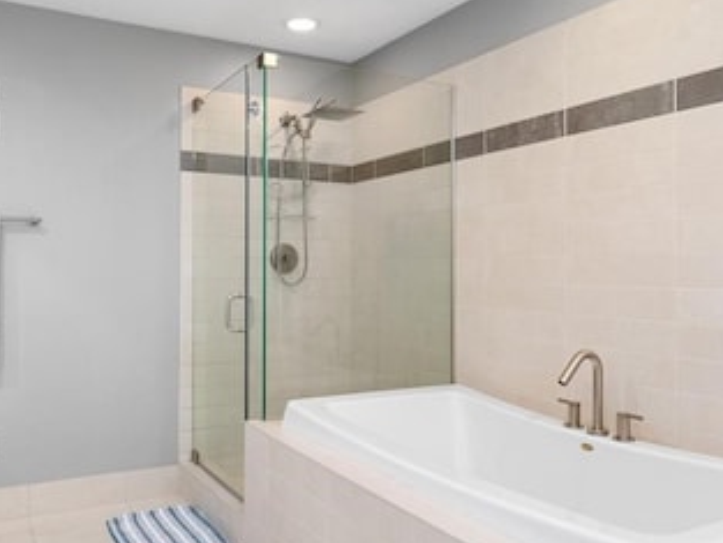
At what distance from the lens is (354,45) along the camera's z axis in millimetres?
3698

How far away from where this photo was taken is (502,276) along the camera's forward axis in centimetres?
288

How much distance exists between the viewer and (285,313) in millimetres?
2861

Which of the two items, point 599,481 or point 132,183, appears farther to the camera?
point 132,183

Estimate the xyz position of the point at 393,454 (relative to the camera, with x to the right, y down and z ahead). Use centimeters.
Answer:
(9, 52, 200)

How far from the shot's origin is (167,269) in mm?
3406

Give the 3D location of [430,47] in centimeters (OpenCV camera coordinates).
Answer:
(33, -110, 335)

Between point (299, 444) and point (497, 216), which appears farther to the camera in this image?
point (497, 216)

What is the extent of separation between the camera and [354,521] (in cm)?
195

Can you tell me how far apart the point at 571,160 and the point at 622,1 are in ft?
1.85

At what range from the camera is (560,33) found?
103 inches

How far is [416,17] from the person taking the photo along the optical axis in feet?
10.8

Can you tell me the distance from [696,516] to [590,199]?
107 centimetres

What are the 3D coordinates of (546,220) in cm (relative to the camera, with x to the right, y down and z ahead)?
(70, -20, 268)

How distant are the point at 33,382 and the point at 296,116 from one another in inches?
67.2

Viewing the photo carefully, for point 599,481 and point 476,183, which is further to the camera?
point 476,183

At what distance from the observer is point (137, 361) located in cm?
333

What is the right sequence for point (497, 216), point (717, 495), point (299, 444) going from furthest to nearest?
point (497, 216) > point (299, 444) > point (717, 495)

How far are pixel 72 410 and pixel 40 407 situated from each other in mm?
146

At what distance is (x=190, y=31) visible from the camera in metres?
3.42

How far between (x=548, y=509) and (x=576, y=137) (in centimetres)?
148

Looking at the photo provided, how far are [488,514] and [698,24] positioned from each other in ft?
5.26

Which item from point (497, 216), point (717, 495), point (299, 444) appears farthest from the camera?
point (497, 216)
